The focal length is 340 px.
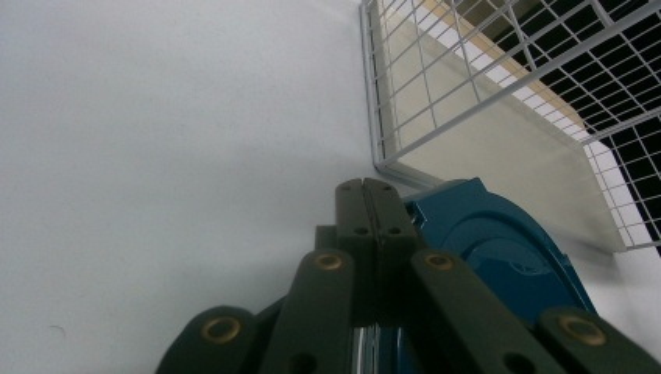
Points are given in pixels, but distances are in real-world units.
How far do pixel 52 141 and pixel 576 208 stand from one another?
440 millimetres

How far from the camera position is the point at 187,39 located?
0.17 meters

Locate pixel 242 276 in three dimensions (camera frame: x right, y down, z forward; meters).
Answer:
(-0.037, 0.038, 0.142)

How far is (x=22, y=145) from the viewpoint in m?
0.12

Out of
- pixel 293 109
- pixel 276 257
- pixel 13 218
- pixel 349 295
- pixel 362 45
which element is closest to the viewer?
pixel 349 295

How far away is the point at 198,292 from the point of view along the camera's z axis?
13.1cm

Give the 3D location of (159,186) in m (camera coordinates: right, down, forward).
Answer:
(-0.069, 0.000, 0.137)

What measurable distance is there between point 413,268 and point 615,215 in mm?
507

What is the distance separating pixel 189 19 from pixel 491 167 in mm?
242

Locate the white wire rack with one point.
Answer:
[501,94]

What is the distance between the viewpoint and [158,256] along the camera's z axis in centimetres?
12.7

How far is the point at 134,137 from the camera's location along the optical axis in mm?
138

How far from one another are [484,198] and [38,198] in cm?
16.3

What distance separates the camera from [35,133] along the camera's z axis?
0.12m

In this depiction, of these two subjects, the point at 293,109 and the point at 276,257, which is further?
the point at 293,109

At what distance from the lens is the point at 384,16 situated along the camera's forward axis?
266 mm

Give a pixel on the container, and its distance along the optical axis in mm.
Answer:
(501,251), 125 mm

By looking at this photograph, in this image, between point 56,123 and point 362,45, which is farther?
point 362,45

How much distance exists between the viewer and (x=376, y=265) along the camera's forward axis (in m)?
0.08
